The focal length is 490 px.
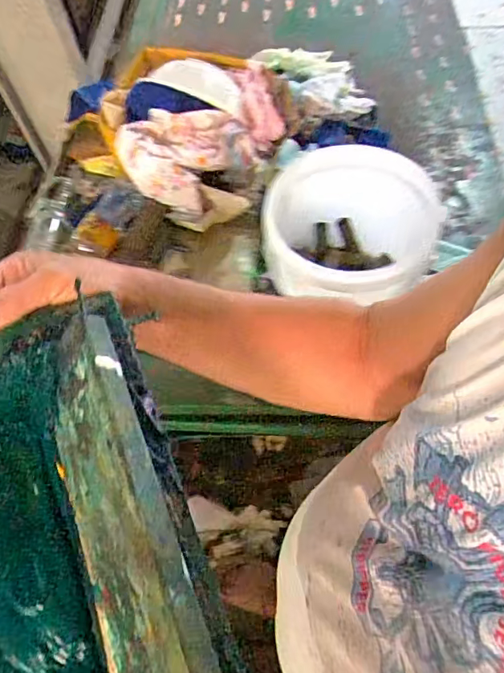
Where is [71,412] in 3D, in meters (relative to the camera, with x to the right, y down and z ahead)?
(-0.115, 0.048, 0.315)

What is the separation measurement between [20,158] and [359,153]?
2.820 feet

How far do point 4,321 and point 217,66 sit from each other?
603 millimetres

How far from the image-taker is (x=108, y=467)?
0.927 feet

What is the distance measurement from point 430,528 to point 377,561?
0.070 m

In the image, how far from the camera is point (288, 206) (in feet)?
2.273

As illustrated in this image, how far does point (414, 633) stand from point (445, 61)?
109.9 centimetres

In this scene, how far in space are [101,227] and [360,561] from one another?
1.995 ft

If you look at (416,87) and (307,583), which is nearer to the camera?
(307,583)

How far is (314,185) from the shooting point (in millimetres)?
671

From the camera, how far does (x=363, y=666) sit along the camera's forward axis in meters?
0.344

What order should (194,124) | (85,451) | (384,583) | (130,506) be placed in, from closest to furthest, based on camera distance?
(130,506) < (85,451) < (384,583) < (194,124)

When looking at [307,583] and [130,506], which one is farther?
[307,583]

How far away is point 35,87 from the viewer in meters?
0.988

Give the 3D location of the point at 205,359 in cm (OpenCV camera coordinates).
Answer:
(-4.1, 2.0, 43.3)

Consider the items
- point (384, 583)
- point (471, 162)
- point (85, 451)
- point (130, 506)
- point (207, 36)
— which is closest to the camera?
point (130, 506)

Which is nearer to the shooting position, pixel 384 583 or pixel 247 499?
pixel 384 583

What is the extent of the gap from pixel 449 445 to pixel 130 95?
685 mm

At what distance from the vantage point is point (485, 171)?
33.75 inches

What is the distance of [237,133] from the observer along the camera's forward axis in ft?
2.444

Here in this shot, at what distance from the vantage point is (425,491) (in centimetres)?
30.5

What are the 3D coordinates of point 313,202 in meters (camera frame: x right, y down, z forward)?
(0.086, -0.187, 0.693)

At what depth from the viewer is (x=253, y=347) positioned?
1.412 feet
